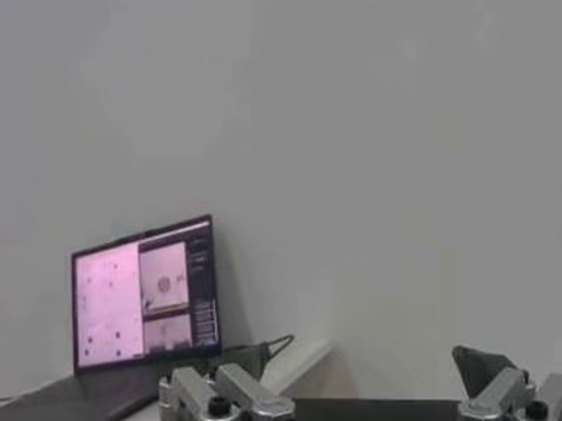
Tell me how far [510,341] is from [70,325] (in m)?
0.909

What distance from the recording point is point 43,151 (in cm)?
113.1

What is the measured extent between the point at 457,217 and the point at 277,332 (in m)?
0.373

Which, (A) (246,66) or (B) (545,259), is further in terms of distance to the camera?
(A) (246,66)

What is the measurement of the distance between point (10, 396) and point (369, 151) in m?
1.026

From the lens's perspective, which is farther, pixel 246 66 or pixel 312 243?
pixel 246 66

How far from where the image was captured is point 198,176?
93.7 centimetres

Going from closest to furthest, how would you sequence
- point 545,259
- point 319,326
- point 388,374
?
point 545,259 < point 388,374 < point 319,326

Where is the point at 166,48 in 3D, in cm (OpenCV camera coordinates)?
(-21.5, -30.7, 97.2)

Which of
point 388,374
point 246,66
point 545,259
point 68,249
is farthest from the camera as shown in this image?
point 68,249

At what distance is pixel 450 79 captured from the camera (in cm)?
70.9

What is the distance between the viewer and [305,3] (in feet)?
2.722

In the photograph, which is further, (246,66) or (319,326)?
(246,66)

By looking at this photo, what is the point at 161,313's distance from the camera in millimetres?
913

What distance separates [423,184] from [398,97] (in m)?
0.144

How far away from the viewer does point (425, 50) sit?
72.8 centimetres

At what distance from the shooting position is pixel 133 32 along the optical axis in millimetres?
1009

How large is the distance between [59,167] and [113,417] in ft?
2.145

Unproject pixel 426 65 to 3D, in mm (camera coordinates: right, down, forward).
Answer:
(224, -223, 727)

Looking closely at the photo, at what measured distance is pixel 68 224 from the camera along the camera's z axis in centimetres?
110.1

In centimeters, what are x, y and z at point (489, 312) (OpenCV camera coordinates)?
(31.0, 15.1, 67.6)

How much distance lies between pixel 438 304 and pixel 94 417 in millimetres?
503

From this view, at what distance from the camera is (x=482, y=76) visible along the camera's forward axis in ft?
2.249
